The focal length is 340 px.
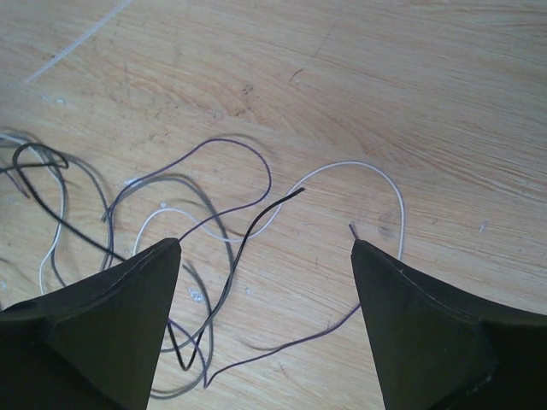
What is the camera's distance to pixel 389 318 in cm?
10.6

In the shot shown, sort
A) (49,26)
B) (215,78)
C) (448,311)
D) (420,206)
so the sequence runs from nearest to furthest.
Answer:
(448,311) < (420,206) < (215,78) < (49,26)

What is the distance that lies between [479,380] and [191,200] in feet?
0.85

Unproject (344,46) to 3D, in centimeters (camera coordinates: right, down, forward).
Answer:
(5.6, -13.2, 27.3)

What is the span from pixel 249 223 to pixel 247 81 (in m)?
0.12

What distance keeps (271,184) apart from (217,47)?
128 mm

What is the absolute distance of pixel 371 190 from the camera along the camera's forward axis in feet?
0.89

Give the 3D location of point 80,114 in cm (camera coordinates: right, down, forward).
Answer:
(-17.9, -8.5, 30.6)

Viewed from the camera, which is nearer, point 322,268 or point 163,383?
point 322,268

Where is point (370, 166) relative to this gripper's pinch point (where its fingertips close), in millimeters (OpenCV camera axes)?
(82, -51, 122)

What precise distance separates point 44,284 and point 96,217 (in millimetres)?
85

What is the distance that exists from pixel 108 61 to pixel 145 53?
0.119ft

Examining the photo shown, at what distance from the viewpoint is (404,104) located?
268 mm

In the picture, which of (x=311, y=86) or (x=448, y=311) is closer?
(x=448, y=311)

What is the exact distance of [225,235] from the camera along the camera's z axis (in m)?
0.29

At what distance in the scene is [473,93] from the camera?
26.0cm

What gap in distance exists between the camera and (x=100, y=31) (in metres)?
0.30

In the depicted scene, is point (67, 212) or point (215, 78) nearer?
point (215, 78)

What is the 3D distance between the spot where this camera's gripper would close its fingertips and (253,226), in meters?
0.13

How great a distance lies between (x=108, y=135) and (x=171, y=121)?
0.06m

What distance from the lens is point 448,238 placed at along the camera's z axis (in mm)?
265

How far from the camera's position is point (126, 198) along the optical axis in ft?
0.99

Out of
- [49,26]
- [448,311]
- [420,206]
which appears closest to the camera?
[448,311]

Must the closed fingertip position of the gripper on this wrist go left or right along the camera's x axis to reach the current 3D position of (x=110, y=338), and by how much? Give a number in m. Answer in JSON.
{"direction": "left", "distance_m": 0.037}

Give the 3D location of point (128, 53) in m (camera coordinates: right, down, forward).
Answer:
(-0.132, -0.138, 0.299)

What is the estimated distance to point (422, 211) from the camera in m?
0.27

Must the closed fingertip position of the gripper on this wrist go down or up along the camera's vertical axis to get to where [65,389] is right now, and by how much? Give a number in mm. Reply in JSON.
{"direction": "down", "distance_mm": 20}
